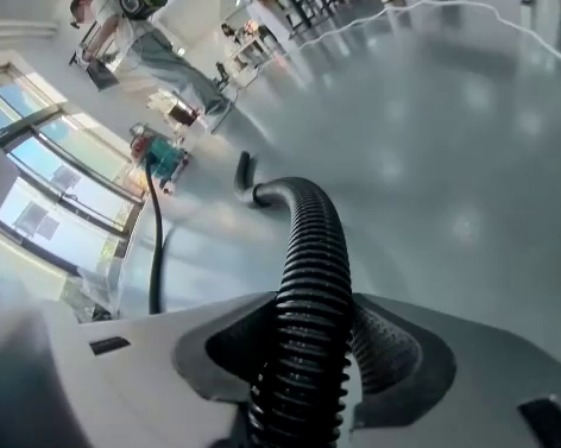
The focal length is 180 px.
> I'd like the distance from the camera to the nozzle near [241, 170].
596 mm
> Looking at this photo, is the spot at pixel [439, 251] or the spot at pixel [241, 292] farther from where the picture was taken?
The spot at pixel [241, 292]
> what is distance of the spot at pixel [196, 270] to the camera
575 mm
